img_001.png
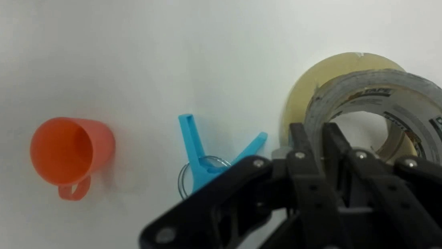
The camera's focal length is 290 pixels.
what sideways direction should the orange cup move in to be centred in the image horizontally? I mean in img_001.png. Right.
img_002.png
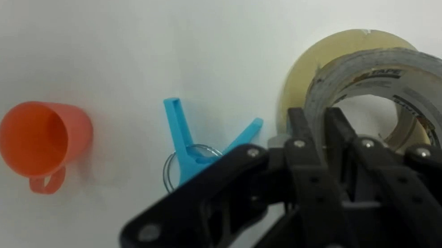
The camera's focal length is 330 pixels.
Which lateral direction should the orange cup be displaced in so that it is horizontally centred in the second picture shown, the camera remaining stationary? Right.
